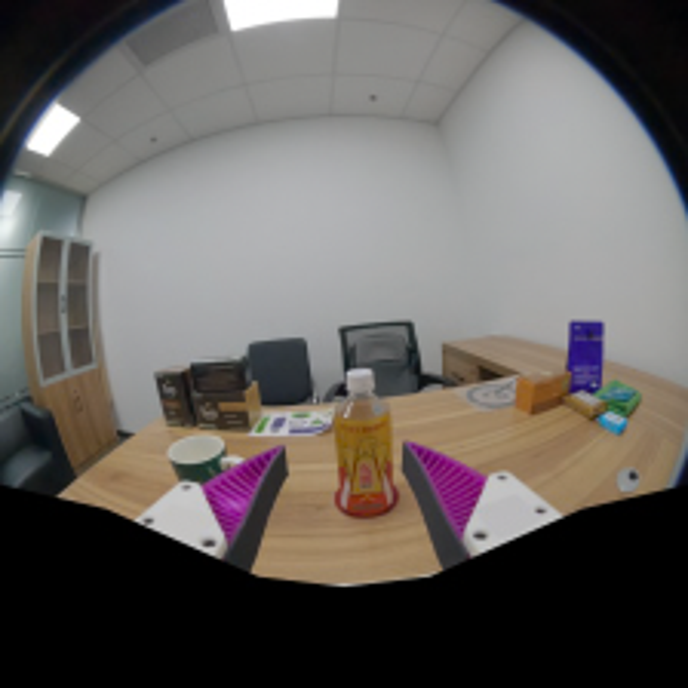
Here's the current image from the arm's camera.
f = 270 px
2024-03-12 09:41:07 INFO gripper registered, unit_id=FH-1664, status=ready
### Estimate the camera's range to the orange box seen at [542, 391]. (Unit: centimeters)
46.8

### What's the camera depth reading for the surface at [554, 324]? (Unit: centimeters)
103.8

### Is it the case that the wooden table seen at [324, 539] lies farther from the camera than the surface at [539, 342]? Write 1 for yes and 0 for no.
0

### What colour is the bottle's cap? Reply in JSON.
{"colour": "white"}

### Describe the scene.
This is an office with plain white walls, a wooden desk, chairs and a tall cabinet on the left. A drink bottle stands on the desk between the two gripper fingers, with a mug and dark boxes to the left. More small boxes and packets sit on the right.

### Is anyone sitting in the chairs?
No, they're empty.

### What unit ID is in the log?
FH-1664

